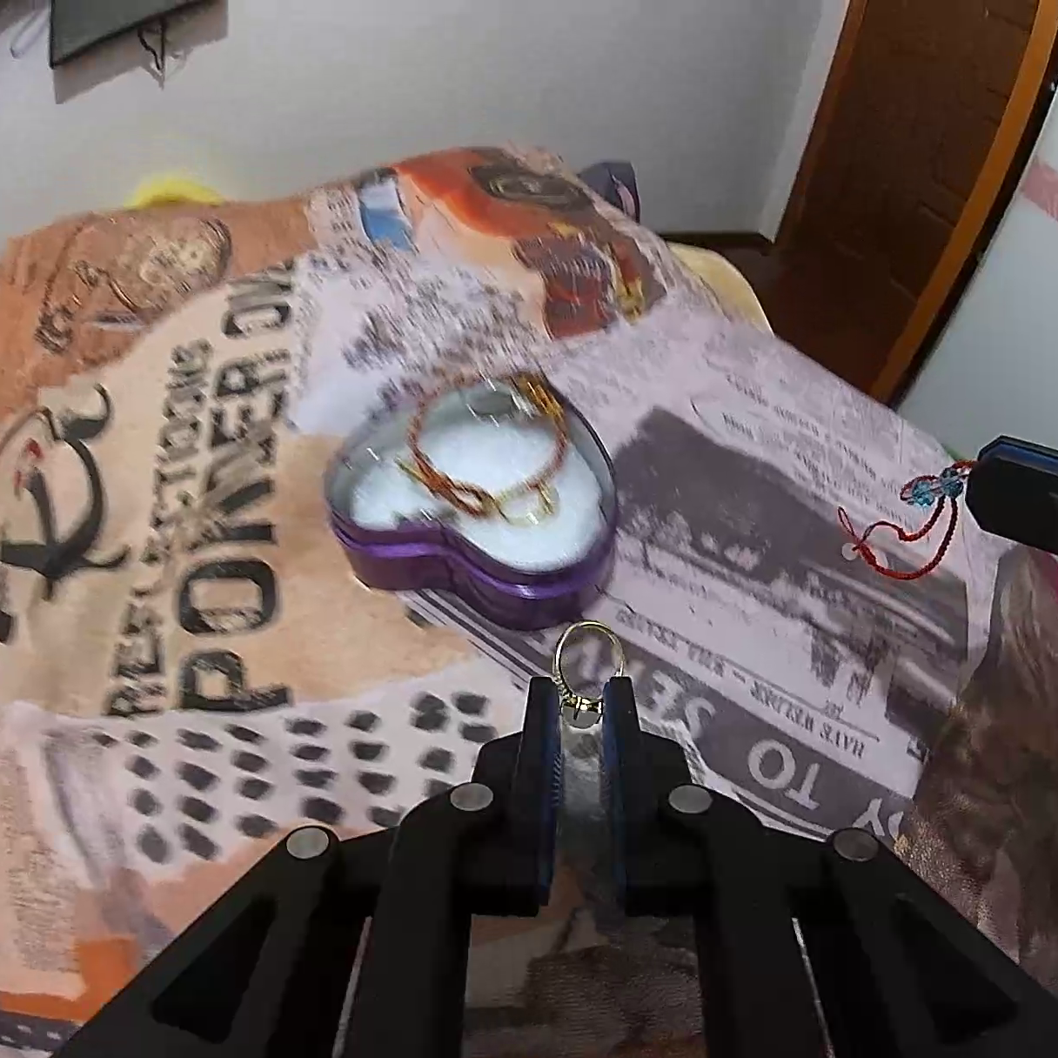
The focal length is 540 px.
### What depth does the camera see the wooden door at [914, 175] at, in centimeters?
Looks like 115.7 centimeters.

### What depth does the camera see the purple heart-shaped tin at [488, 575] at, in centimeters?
Looks like 16.2 centimeters.

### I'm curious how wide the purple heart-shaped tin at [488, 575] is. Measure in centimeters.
Around 9.7 centimeters, I'd say.

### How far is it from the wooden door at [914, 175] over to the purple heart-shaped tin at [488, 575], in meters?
I'd say 1.963 meters.

